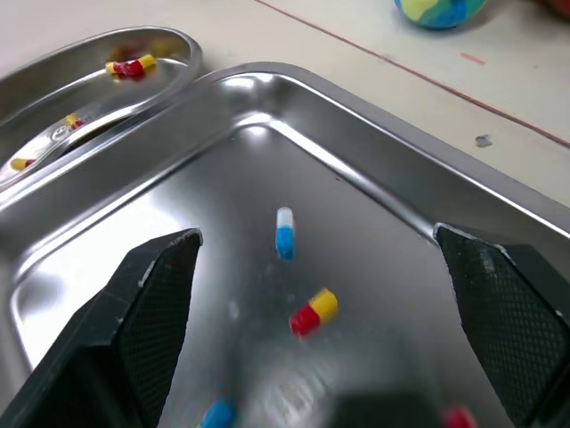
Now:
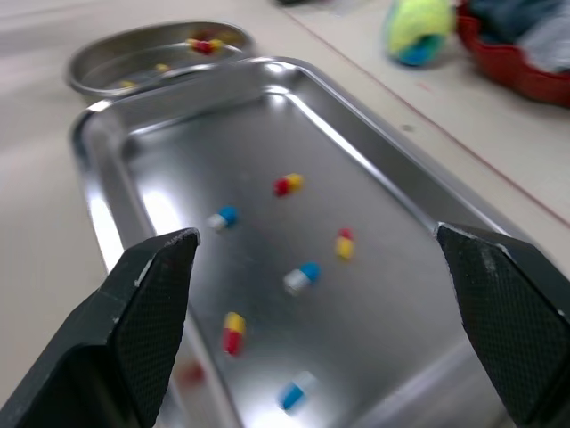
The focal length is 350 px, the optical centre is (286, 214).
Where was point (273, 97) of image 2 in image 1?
[251, 132]
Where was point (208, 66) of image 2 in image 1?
[141, 106]
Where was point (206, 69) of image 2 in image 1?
[137, 112]
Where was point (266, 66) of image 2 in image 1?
[232, 85]
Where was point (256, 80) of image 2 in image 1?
[221, 111]
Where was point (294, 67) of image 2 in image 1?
[273, 77]
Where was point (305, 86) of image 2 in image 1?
[298, 106]
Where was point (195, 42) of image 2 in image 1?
[115, 66]
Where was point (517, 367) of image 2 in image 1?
on the gripper
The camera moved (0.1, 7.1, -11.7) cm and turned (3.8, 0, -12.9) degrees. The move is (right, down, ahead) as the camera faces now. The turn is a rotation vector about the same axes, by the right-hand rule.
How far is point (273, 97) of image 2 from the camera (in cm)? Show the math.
In image 1: (251, 132)
Lens distortion: small
Corrected for the turn = (251, 132) rotated by (-3.8, 0, 12.9) degrees = (268, 150)
Shift in y = 150 - 97 = 53 px
Pixels from centre = 150 - 214 = -64 px
Depth = (focal length × move down - pixels from centre × move ahead) / shift = (350 × 7.1 - (-64) × (-11.7)) / 53 = (2485 - 748.8) / 53 = 1736.2 / 53 = 32.8 cm
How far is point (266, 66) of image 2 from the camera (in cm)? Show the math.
In image 1: (232, 85)
Lens distortion: small
Corrected for the turn = (232, 85) rotated by (-3.8, 0, 12.9) degrees = (260, 102)
Shift in y = 102 - 66 = 36 px
Pixels from centre = 102 - 214 = -112 px
Depth = (focal length × move down - pixels from centre × move ahead) / shift = (350 × 7.1 - (-112) × (-11.7)) / 36 = (2485 - 1310.4) / 36 = 1174.6 / 36 = 32.6 cm
